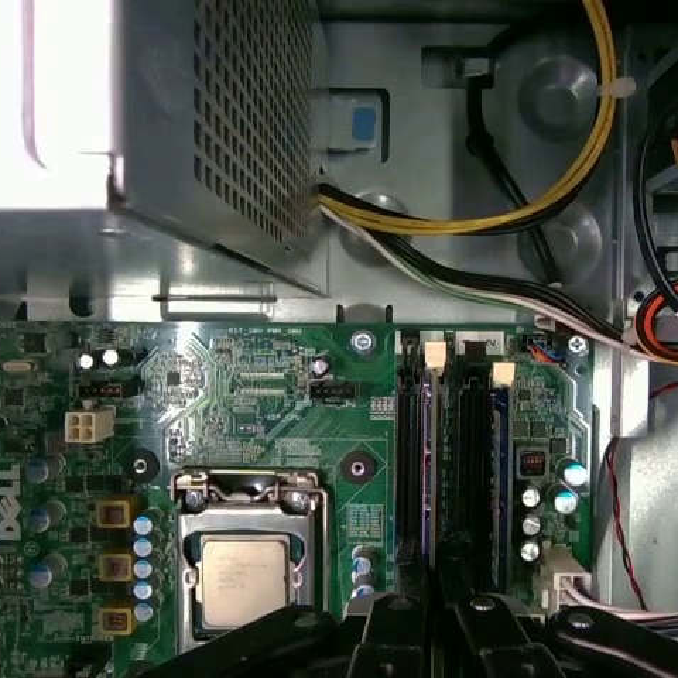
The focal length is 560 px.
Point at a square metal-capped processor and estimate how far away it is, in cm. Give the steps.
Pixel: (245, 568)
Edge pixels: (199, 581), (288, 581)
Apparent span = 288 - 199 = 89 px
Actual span ~ 3.0 cm
Distance from the camera = focal length * actual span / apparent span = 560 * 3.0 / 89 = 18.9 cm
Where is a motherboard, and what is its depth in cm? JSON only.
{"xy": [160, 486], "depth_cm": 19.2}
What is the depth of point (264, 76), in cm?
10.5
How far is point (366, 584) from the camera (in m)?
0.190
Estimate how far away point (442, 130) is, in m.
0.199
